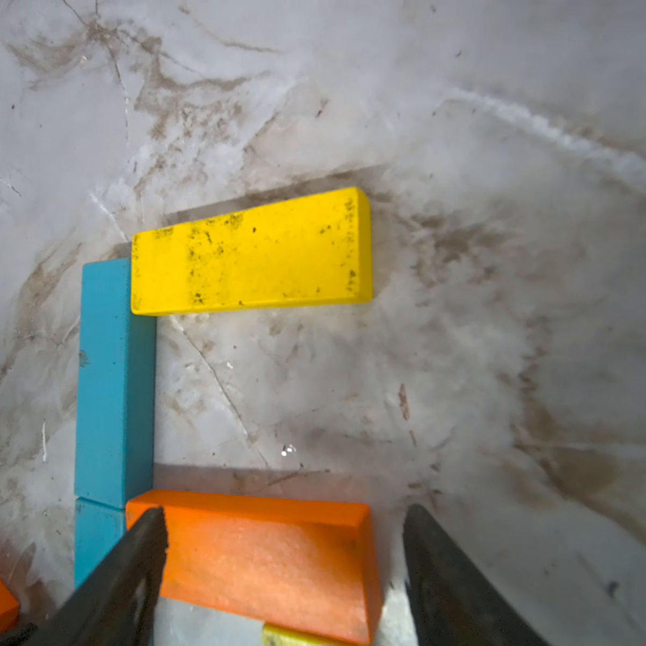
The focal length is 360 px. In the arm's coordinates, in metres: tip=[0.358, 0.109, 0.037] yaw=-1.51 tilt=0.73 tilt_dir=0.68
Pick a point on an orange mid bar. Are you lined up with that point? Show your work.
Orange mid bar: at (268, 559)
Going straight down, the gripper lands at: (301, 514)
Error right in the picture ≈ -0.010 m
Error up in the picture ≈ -0.013 m
Picture right, in the arm's axes = (cos(yaw), sin(yaw)) = (cos(-1.51), sin(-1.51)) = (0.061, -0.998)
Picture up, in the arm's axes = (-sin(yaw), cos(yaw)) = (0.998, 0.061)
Move = error right × picture right + error up × picture up = -0.010 × (0.061, -0.998) + (-0.013) × (0.998, 0.061) = (-0.014, 0.009) m
New position = tip + move = (0.358, 0.109) + (-0.014, 0.009) = (0.344, 0.118) m
Distance to move = √((-0.014)² + 0.009²) = 0.017 m
Lined up (within 0.02 m)? 0.017 < 0.02, so yes
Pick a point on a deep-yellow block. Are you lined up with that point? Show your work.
Deep-yellow block: at (287, 254)
Going straight down, the gripper lands at: (301, 514)
Error right in the picture ≈ -0.003 m
Error up in the picture ≈ 0.070 m
Picture right, in the arm's axes = (cos(yaw), sin(yaw)) = (cos(-1.51), sin(-1.51)) = (0.061, -0.998)
Picture up, in the arm's axes = (-sin(yaw), cos(yaw)) = (0.998, 0.061)
Move = error right × picture right + error up × picture up = -0.003 × (0.061, -0.998) + 0.070 × (0.998, 0.061) = (0.070, 0.007) m
New position = tip + move = (0.358, 0.109) + (0.070, 0.007) = (0.428, 0.116) m
Distance to move = √(0.070² + 0.007²) = 0.070 m
Lined up (within 0.02 m)? 0.070 ≥ 0.02, so no
